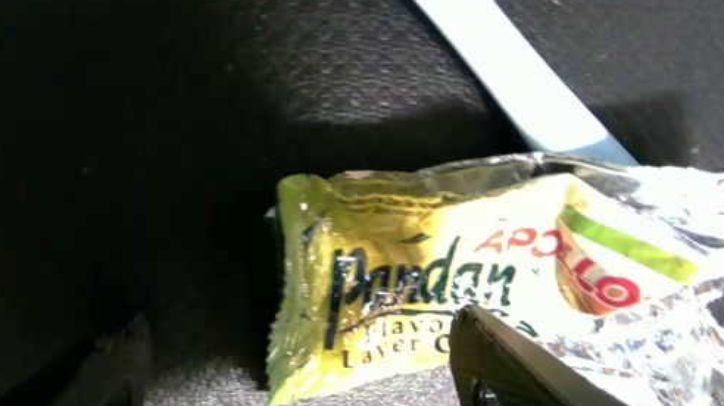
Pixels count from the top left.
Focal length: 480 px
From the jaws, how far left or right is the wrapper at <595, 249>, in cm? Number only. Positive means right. 5.7
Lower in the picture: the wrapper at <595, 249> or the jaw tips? the jaw tips
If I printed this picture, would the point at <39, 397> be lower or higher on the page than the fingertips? lower
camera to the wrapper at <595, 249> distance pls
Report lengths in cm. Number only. 9.1
